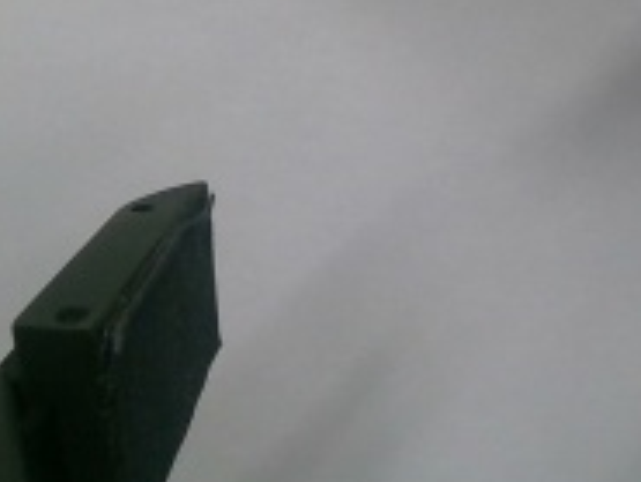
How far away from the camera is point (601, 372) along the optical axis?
0.595ft

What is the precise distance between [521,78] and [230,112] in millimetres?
92

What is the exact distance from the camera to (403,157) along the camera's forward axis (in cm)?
20.7

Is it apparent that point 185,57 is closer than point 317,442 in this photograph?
No

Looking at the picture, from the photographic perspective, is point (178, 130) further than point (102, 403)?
Yes

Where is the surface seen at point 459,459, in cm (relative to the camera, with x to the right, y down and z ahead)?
(3.1, 4.8, 16.6)

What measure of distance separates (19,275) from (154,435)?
4.18 inches

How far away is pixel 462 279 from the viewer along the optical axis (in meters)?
0.190

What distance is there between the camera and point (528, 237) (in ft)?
0.653

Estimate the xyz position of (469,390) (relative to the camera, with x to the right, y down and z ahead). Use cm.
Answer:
(3.5, 3.5, 17.5)

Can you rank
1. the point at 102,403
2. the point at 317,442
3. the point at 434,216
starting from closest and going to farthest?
the point at 102,403 < the point at 317,442 < the point at 434,216

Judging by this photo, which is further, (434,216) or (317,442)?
(434,216)

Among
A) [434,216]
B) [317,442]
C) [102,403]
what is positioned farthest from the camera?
[434,216]

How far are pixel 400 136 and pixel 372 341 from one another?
0.064m

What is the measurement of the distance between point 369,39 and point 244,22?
38 millimetres

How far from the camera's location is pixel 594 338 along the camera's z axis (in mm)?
186

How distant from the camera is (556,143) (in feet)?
0.716

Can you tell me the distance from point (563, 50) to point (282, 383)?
14.7 centimetres

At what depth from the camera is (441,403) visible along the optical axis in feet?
0.563

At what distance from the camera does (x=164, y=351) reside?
0.085m

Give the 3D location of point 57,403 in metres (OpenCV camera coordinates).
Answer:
(-0.024, 0.015, 0.072)

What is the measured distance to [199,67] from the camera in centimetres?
21.4
